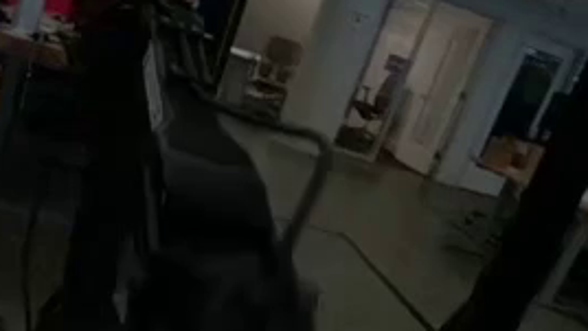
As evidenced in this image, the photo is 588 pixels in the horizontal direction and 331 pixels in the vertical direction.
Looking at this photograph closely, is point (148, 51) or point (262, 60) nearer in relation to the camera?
point (148, 51)

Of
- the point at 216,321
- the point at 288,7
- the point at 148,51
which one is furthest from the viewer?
the point at 288,7

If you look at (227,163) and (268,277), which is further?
(227,163)

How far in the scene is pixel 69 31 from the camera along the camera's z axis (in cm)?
269.8

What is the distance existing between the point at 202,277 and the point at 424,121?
5.917 meters

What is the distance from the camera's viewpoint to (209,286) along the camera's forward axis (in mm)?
327

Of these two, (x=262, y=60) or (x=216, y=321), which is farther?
(x=262, y=60)

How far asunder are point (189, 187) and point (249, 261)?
0.210 ft

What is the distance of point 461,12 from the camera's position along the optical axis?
19.636 feet

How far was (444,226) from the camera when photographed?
5855 mm

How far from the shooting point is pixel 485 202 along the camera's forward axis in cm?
613.3

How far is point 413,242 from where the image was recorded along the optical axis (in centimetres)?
550.2

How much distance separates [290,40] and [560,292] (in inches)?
108.56

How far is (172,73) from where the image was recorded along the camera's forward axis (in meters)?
0.481

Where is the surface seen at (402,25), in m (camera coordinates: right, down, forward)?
(0.810, -1.073, 5.930)

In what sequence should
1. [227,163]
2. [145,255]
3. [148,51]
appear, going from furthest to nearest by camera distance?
[148,51] > [227,163] > [145,255]

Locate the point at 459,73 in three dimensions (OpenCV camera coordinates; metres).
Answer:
(1.279, -0.709, 6.079)

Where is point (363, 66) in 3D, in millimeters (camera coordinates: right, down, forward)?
(513, -760, 5912)

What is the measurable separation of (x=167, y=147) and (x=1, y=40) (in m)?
2.352

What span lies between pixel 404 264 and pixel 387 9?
202.1 cm

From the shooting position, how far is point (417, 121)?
6129 mm

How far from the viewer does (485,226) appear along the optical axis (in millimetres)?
5887

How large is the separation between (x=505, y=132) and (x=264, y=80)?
2015 mm
